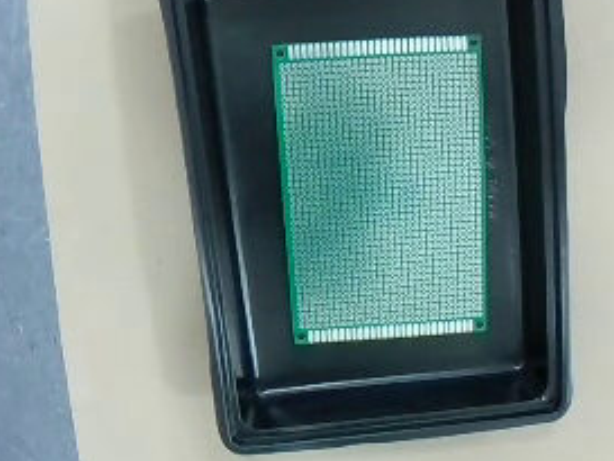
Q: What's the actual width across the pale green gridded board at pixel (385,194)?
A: It measures about 8.0 cm.
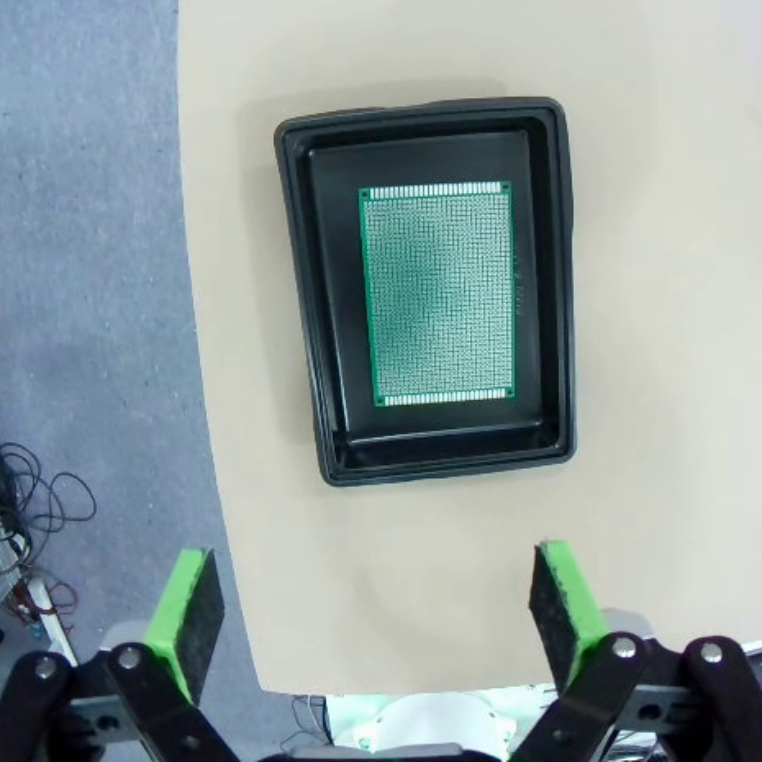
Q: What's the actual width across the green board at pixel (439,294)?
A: It measures about 8.1 cm.
